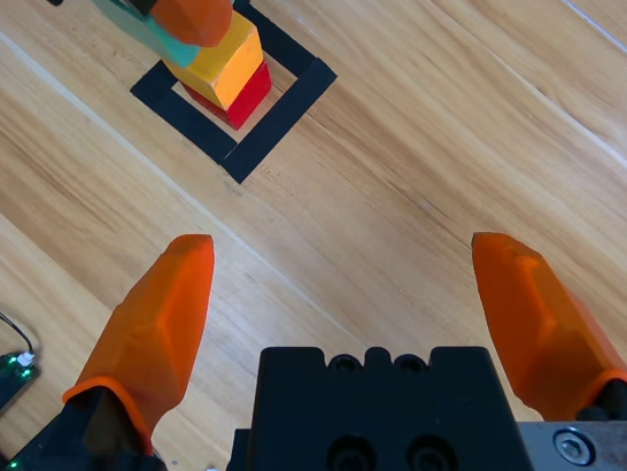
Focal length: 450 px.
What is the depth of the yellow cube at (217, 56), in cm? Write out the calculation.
Actual span ≈ 4.9 cm
Endpoints: (193, 89), (245, 19)
Span in the image = √((245 - 193)² + (89 - 19)²) = 87 px
Distance from the camera = focal length × actual span / span in the image = 450 × 4.9 / 87 = 25.3 cm
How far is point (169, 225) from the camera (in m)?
0.303
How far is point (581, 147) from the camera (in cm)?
31.8
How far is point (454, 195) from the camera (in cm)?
31.2
